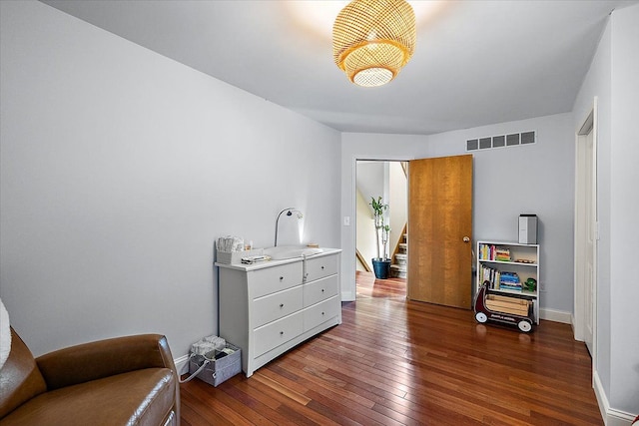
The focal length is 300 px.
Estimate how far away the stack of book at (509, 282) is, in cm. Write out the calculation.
Opposite edges: (499, 284), (521, 284)
Actual size ≈ 26.1 cm
Size in pixels = 521 − 499 = 22 px
Distance from the camera = focal length × actual size ÷ size in pixels = 300 × 26.1 ÷ 22 = 355.9 cm
